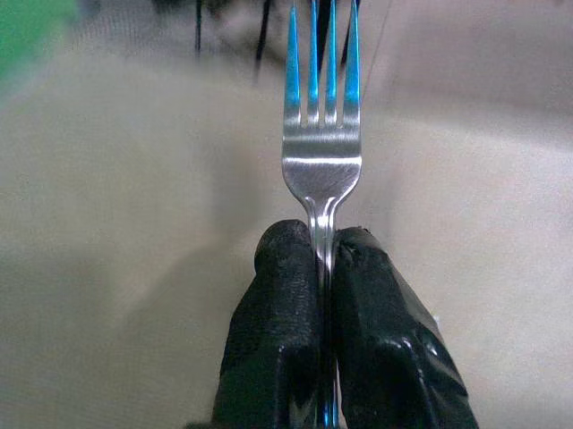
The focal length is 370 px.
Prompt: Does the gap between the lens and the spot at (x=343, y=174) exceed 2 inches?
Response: Yep

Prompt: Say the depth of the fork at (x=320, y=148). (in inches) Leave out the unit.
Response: 4.4

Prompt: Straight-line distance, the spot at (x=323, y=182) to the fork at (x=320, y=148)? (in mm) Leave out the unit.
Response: 11

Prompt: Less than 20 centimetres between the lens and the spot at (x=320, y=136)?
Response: Yep

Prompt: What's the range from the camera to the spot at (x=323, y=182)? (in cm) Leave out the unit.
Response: 10.9

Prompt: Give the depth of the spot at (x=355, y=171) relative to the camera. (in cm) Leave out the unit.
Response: 10.9

